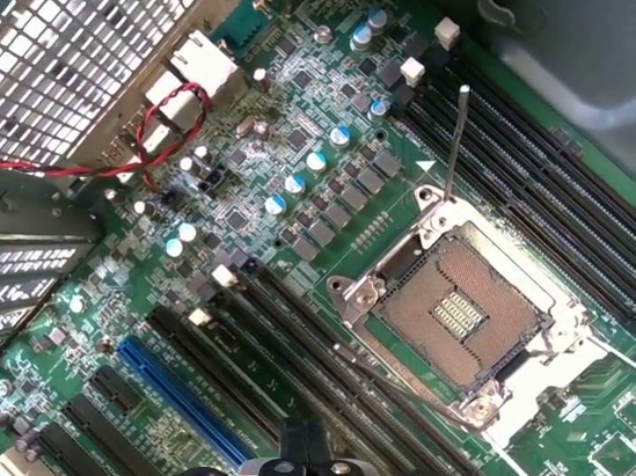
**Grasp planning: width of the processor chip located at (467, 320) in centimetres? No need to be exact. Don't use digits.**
Six centimetres

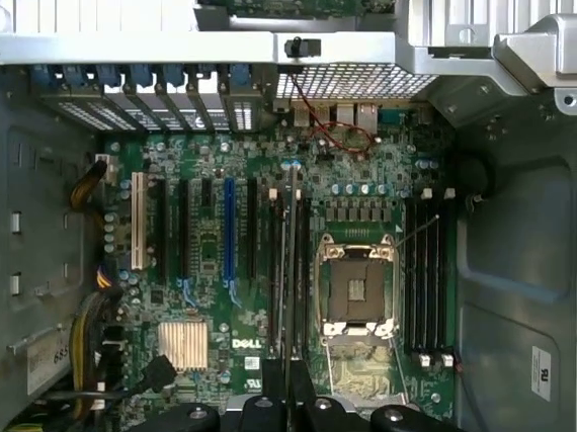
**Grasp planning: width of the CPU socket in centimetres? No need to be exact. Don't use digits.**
Eight centimetres

